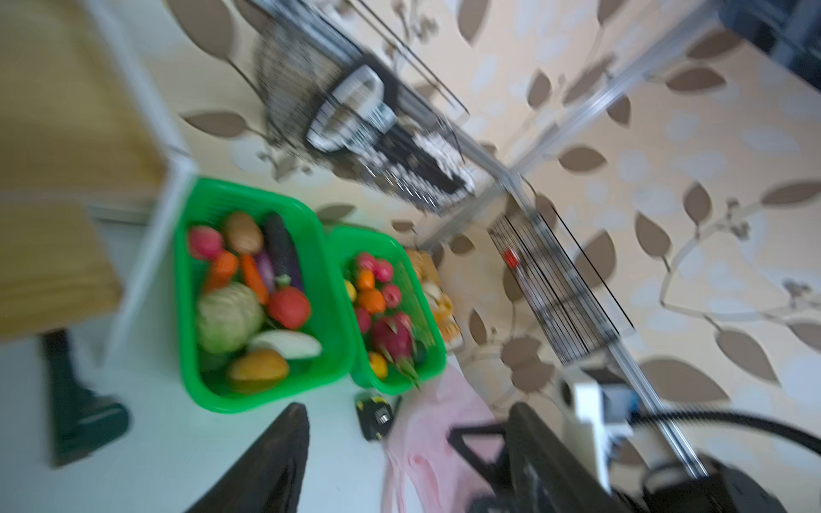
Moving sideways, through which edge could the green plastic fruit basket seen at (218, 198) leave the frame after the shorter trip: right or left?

Left

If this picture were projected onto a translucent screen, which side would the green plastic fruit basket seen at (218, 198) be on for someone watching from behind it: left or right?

Right

